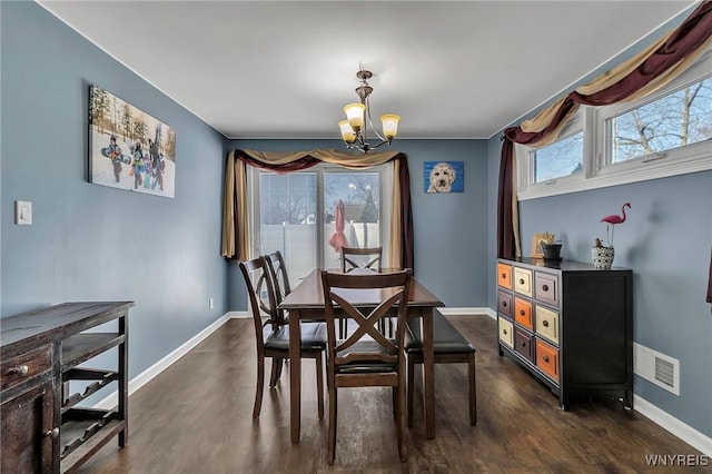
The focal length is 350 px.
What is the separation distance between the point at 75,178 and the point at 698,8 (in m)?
3.48

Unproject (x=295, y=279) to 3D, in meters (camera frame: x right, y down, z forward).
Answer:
(-0.84, 0.59, 4.88)

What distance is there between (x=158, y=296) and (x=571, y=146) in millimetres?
3850

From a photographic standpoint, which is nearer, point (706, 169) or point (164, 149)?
point (706, 169)

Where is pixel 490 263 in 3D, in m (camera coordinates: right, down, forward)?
(1.79, 0.35, 4.73)

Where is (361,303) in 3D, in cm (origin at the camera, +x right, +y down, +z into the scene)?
(3, 37, 200)

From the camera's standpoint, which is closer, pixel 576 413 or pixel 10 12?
pixel 10 12

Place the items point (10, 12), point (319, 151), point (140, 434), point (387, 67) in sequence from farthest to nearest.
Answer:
point (319, 151) > point (387, 67) > point (140, 434) > point (10, 12)

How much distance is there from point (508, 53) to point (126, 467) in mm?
3341

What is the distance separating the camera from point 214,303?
425 centimetres

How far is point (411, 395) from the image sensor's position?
2160 mm

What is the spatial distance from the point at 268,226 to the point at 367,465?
11.6ft

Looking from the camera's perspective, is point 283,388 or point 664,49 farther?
point 283,388

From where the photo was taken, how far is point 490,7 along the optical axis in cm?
192

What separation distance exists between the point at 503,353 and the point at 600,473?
158 centimetres

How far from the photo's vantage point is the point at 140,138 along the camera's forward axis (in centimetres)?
266

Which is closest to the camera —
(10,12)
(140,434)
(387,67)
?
(10,12)

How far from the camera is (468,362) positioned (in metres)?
2.09

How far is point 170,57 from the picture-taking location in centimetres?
245

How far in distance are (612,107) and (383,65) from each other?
67.5 inches

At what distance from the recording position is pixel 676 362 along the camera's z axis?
203 cm

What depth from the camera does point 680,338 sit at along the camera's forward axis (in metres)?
2.03

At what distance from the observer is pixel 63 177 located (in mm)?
2027
